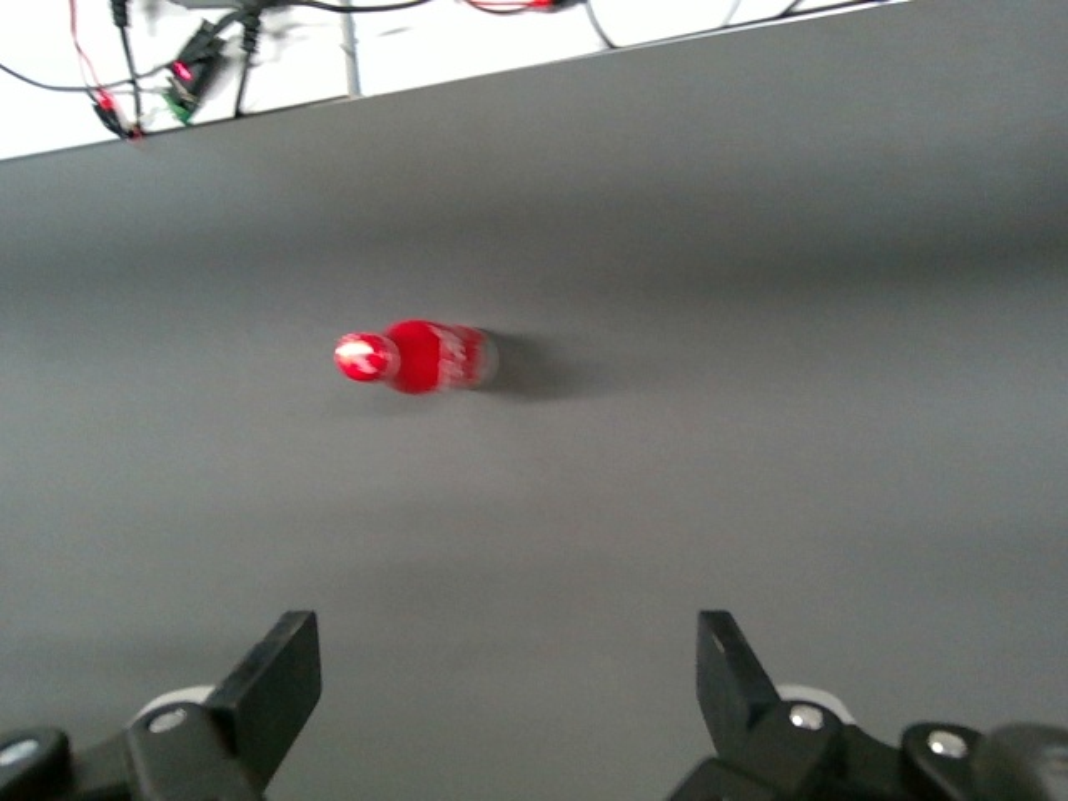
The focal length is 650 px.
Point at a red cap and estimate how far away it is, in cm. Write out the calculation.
Location: (364, 357)
Edge pixels: (334, 357), (397, 357)
Size in pixels = 397 − 334 = 63 px
Actual size ≈ 3.6 cm
Depth = focal length × actual size ÷ size in pixels = 650 × 3.6 ÷ 63 = 37.1 cm
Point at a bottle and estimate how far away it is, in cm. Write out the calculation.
Location: (421, 357)
Edge pixels: (415, 321), (415, 392)
Size in pixels = 392 − 321 = 71 px
Actual size ≈ 4.6 cm
Depth = focal length × actual size ÷ size in pixels = 650 × 4.6 ÷ 71 = 42.1 cm
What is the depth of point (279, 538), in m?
0.58
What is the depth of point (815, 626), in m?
0.49
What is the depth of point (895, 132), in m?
0.46
